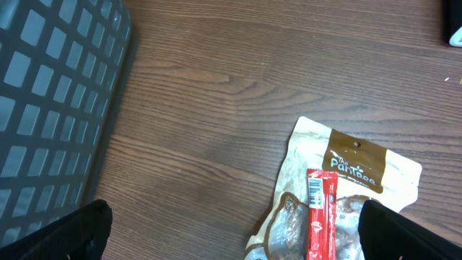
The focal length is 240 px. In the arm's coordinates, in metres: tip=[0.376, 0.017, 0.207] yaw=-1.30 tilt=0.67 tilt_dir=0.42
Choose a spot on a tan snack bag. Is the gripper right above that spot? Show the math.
Tan snack bag: pixel (379, 174)
Where the gripper would land: (251, 191)
Offset right in the picture ≈ 0.151 m
Offset up in the picture ≈ 0.023 m
Picture right, in the arm's axes = (cos(yaw), sin(yaw)) = (cos(-1.30), sin(-1.30)) = (0.267, -0.964)
Picture up, in the arm's axes = (-sin(yaw), cos(yaw)) = (0.964, 0.267)
Move = offset right × picture right + offset up × picture up = 0.151 × (0.267, -0.964) + 0.023 × (0.964, 0.267) = (0.062, -0.139) m
New position = tip + move = (0.376, 0.017) + (0.062, -0.139) = (0.438, -0.122) m
Length of the move = √(0.062² + (-0.139)²) = 0.152 m
Lined up (within 0.02 m)? 0.152 ≥ 0.02, so no
